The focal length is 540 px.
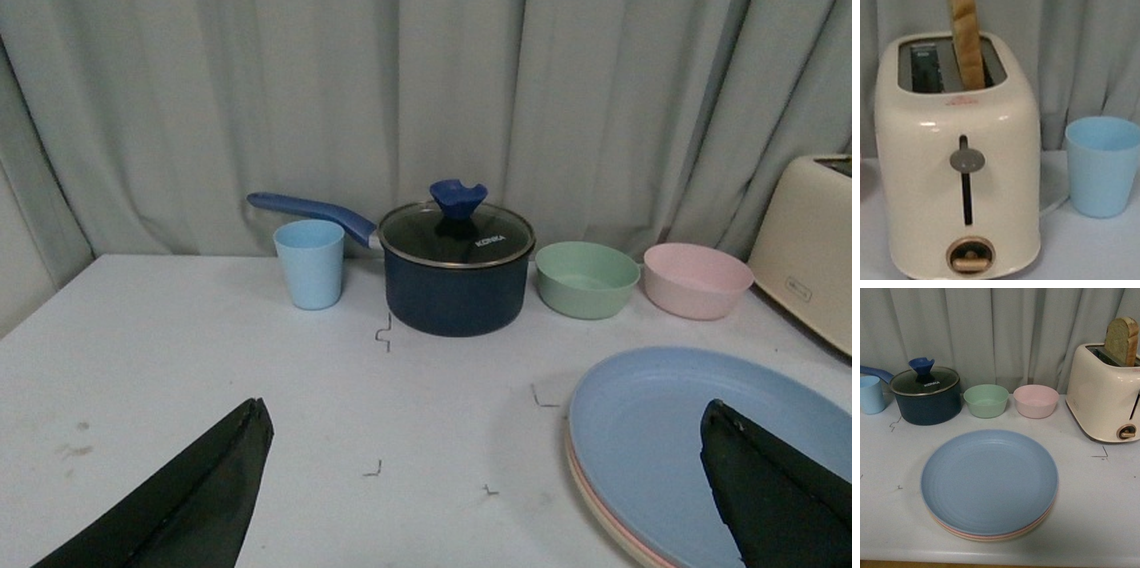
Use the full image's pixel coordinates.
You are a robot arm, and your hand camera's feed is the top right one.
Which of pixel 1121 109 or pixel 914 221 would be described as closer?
pixel 914 221

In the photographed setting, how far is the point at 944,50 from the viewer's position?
0.519 metres

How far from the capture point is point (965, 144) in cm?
38.0

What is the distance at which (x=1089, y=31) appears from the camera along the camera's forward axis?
1.883ft

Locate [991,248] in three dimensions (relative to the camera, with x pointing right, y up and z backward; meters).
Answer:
(-0.007, -0.086, -0.417)

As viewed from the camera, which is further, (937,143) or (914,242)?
(914,242)

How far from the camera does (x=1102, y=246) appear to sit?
0.502m

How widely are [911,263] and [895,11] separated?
255mm

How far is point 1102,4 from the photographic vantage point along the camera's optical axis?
558 mm

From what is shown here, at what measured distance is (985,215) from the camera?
410mm

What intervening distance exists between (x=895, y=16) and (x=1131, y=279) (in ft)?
1.105

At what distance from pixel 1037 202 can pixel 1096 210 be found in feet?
0.375

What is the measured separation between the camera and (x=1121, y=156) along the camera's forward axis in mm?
499

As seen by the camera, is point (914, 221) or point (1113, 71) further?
point (1113, 71)

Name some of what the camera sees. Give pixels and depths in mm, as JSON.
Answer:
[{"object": "toaster", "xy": [956, 163], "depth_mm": 367}]

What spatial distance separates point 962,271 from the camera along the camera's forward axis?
1.385ft

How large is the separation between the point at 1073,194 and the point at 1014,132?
0.573ft

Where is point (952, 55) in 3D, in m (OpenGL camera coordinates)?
(-0.045, 0.078, -0.511)
